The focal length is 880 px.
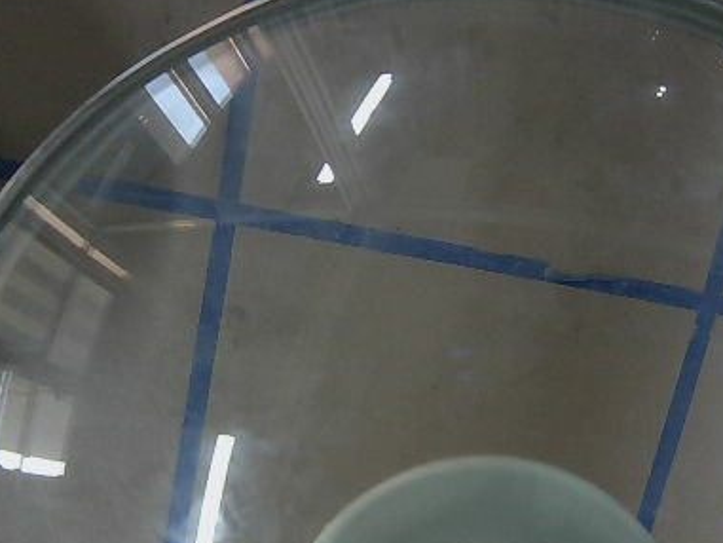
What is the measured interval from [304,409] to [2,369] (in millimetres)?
212

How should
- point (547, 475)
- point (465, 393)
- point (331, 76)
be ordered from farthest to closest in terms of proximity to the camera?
point (465, 393) → point (331, 76) → point (547, 475)

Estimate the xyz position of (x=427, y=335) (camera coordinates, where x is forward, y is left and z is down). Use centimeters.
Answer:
(40.4, -3.1, 2.9)

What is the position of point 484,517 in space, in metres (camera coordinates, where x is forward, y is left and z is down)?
(0.147, -0.021, 0.042)

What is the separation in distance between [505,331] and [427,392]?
4.6cm

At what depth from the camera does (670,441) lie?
0.431 meters

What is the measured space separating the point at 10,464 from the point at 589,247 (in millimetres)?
256

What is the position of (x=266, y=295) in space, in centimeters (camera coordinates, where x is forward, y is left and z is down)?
(39.4, 4.2, 1.1)

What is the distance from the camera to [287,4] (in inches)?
6.98

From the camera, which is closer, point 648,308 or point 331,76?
point 331,76

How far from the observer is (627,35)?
180 millimetres

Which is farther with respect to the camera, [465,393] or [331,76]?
[465,393]

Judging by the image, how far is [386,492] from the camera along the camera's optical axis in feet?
0.502

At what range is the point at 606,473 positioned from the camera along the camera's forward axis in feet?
1.429

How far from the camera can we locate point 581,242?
374 mm

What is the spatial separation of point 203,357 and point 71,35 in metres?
0.152

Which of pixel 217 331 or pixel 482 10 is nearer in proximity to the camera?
pixel 482 10

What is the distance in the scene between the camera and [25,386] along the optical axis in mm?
203

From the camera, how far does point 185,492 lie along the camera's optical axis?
0.380m

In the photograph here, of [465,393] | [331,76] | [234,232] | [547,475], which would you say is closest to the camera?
[547,475]

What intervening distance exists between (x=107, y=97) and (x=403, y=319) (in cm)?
23.6

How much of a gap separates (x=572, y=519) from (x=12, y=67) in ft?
1.121

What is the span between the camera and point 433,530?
14.7cm
